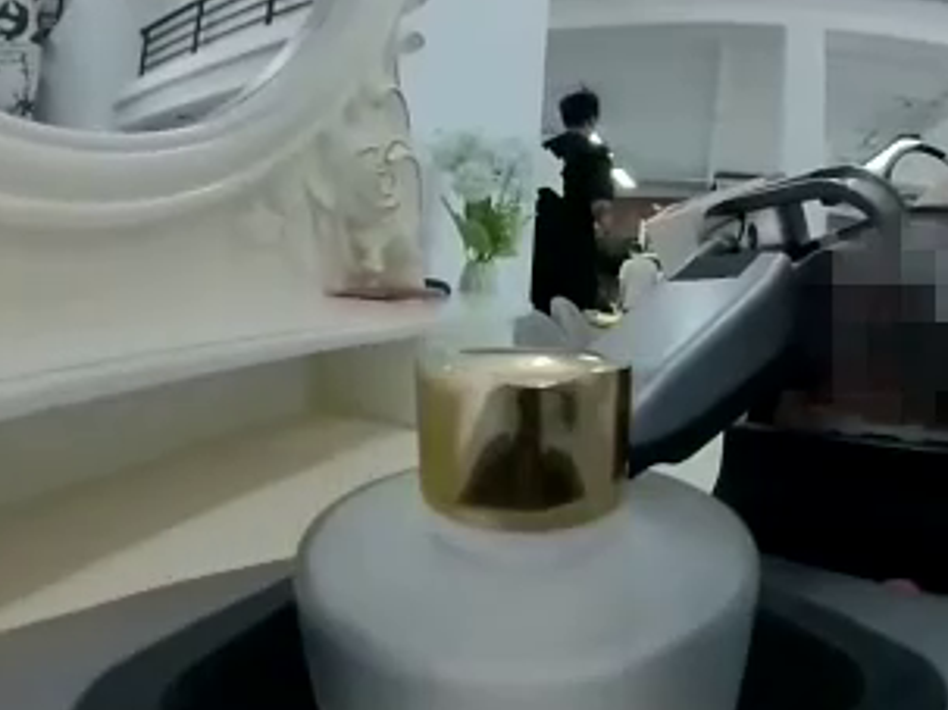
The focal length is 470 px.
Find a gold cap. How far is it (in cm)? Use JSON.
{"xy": [517, 430], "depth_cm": 7.8}
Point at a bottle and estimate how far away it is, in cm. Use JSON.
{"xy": [527, 627], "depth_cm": 6.7}
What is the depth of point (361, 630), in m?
0.069
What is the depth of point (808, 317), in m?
0.106
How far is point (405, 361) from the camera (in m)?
0.328
